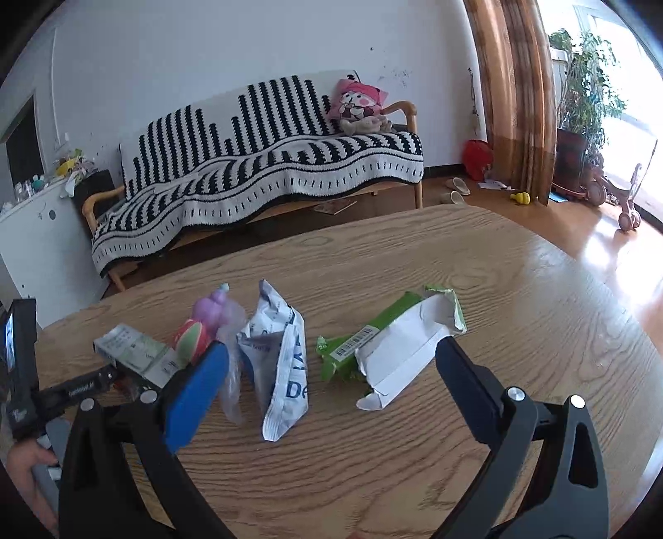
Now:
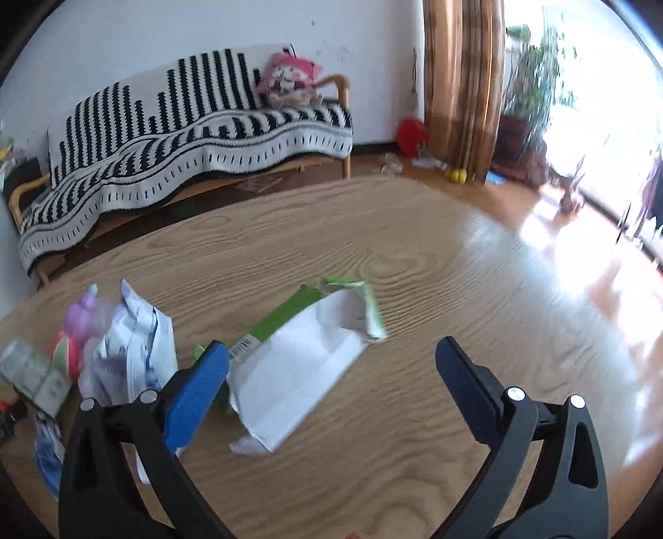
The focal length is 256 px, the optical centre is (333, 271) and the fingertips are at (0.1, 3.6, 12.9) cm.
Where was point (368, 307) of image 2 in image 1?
[455, 307]
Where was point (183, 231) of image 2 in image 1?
[287, 247]
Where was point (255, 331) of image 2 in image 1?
[374, 323]
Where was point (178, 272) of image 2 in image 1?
[293, 280]
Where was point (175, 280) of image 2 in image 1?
[292, 287]
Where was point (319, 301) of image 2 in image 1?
[422, 301]
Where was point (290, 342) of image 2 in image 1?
[401, 329]
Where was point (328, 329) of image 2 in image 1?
[427, 323]
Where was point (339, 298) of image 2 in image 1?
[435, 300]
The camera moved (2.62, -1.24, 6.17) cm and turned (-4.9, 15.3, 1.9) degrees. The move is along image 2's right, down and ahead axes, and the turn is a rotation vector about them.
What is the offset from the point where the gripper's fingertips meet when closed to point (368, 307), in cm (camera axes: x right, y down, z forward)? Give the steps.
In image 1: (455, 307)
Lens distortion: too large to triangulate
Depth ≈ 15.7 cm
Right of the camera = (x − centre x) × depth / focal length = (368 − 333) × 15.7 / 256 = 2.1 cm
Down from the camera = (y − centre y) × depth / focal length = (307 − 271) × 15.7 / 256 = 2.2 cm
From the fingertips = (right, down, depth) − fingertips = (2.1, 2.2, 15.7) − (0.1, 3.6, 12.9) = (2.0, -1.4, 2.8) cm
Would the fingertips close on that exact spot? no
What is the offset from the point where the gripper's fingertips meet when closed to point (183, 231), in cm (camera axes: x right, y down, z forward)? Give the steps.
In image 1: (287, 247)
Lens distortion: too large to triangulate
Depth ≈ 28.7 cm
Right of the camera ≈ -19.4 cm
Down from the camera ≈ -5.2 cm
From the fingertips = (right, down, depth) − fingertips = (-19.4, -5.2, 28.7) − (0.1, 3.6, 12.9) = (-19.5, -8.8, 15.8) cm
Would the fingertips close on that exact spot? no
